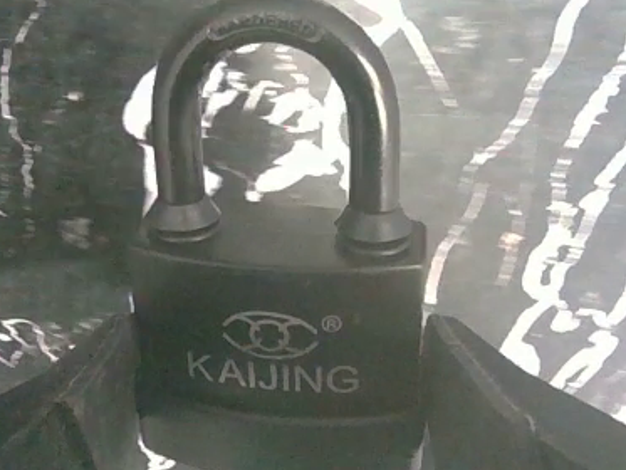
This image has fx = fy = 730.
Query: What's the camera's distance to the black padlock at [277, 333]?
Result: It's roughly 5.0 in from the lens.
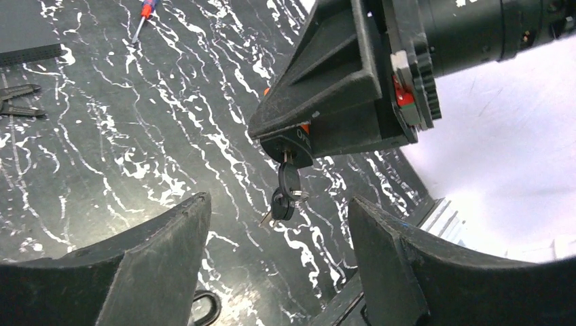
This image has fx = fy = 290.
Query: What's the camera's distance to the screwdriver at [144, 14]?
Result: It's roughly 19.1 in from the lens.
